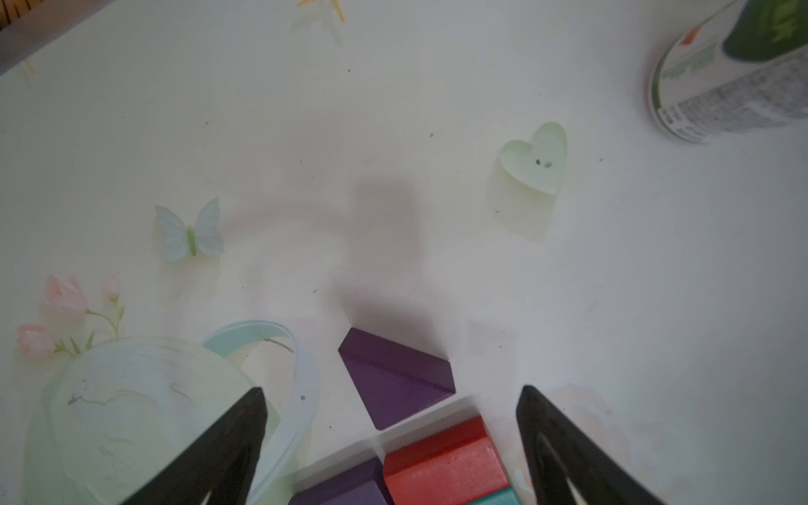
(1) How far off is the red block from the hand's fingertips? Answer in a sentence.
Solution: That's about 3.6 in.
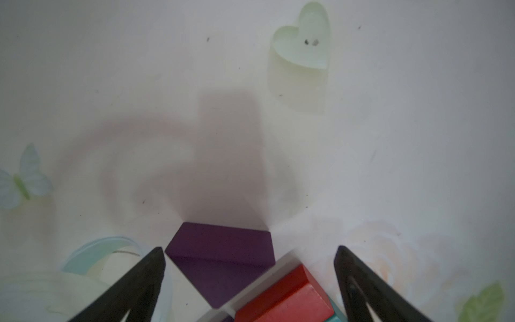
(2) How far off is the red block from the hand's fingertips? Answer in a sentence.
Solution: That's about 2.1 in.
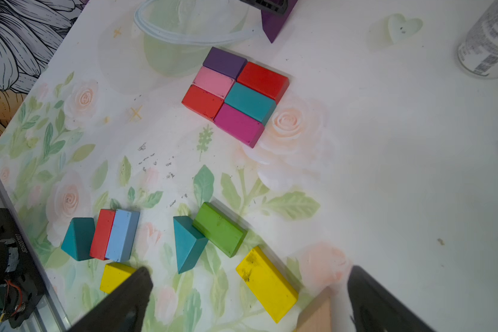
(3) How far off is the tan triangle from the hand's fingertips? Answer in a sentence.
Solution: That's about 4.6 in.
